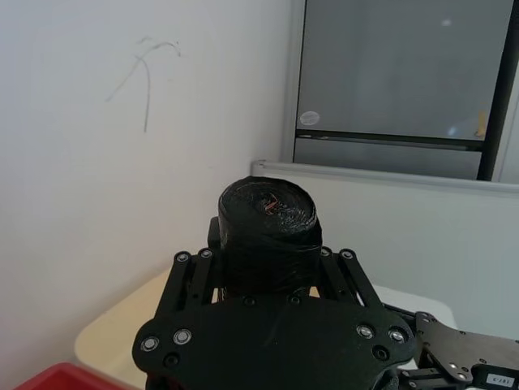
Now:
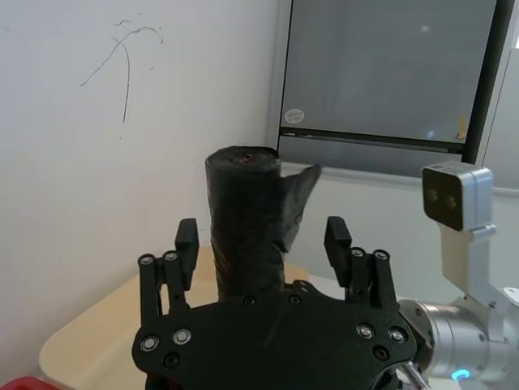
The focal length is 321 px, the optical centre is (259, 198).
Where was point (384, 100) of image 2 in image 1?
[400, 99]
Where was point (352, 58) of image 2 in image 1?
[366, 59]
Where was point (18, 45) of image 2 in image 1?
[54, 68]
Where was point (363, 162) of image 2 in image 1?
[380, 161]
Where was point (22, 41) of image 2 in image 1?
[57, 65]
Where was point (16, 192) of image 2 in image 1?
[53, 197]
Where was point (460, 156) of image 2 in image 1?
[479, 153]
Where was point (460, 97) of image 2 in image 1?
[478, 93]
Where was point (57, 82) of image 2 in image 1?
[87, 98]
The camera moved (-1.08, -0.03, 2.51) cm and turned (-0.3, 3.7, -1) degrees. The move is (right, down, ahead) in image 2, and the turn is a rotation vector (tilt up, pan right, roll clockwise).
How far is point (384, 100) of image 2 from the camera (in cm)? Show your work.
In image 1: (400, 99)
Lens distortion: small
Without the rotation = (400, 99) rotated by (0.3, -3.7, 1) degrees = (378, 102)
Shift in x = 378 - 384 = -6 px, too small to triangulate
Depth ≈ 106.3 cm
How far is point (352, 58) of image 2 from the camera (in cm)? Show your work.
In image 1: (366, 59)
Lens distortion: small
Without the rotation = (366, 59) rotated by (0.3, -3.7, 1) degrees = (346, 61)
Shift in x = 346 - 352 = -6 px, too small to triangulate
Depth ≈ 106.3 cm
